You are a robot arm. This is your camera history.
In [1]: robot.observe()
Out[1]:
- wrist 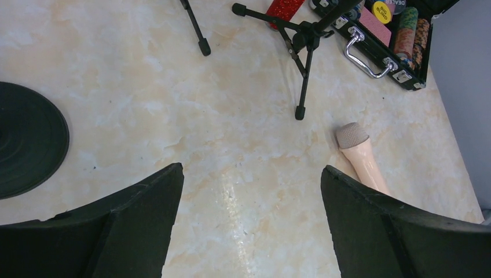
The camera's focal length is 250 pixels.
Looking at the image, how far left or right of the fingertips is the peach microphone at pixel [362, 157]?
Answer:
17.6 centimeters to the right.
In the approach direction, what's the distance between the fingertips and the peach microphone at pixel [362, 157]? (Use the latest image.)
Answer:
14.8 centimeters.
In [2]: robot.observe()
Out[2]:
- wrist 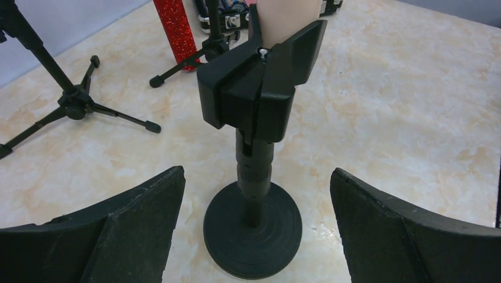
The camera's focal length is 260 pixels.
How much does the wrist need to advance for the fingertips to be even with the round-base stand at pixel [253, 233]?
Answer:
1.8 centimeters.
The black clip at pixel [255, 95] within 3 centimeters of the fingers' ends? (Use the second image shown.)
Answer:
No.
